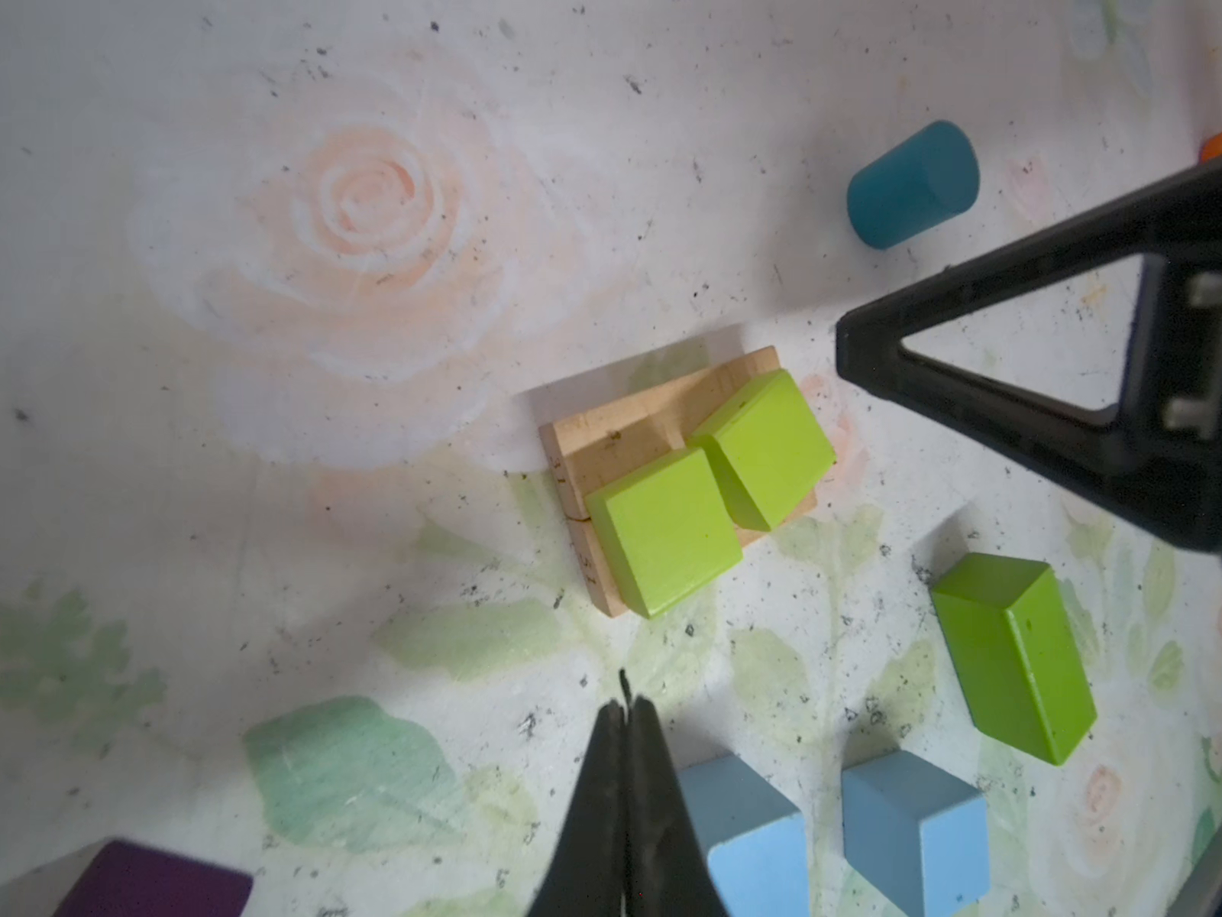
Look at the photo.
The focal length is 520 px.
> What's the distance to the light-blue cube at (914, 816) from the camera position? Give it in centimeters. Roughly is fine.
It's roughly 15 centimeters from the lens.
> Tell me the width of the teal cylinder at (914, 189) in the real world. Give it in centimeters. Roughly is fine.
Roughly 3 centimeters.
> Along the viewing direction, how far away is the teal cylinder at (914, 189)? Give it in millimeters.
About 171 millimeters.
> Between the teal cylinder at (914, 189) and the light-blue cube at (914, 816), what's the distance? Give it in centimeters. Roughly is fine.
Just about 18 centimeters.
